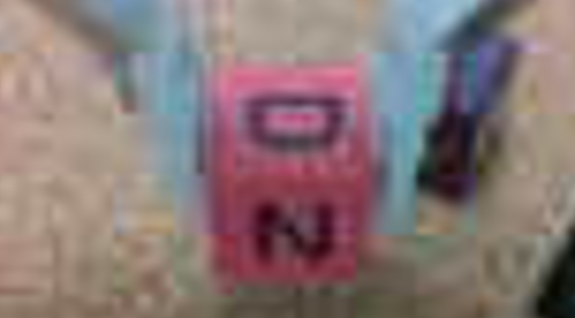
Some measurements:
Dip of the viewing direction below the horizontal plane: 47 degrees
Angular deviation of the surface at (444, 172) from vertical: 1 degree
